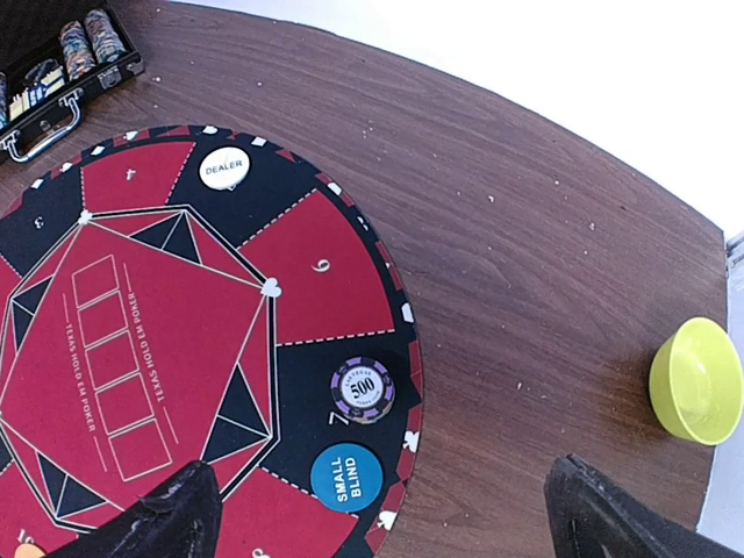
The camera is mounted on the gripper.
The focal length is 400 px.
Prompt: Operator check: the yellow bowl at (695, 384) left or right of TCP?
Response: right

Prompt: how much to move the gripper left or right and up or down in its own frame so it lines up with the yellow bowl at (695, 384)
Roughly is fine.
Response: right by 0.30 meters; down by 0.12 meters

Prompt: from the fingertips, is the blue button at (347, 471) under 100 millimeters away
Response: no

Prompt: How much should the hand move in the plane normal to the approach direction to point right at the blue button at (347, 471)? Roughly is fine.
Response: left by 0.02 meters; down by 0.13 meters

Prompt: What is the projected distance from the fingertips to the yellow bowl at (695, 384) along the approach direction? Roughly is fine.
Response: 0.16 meters

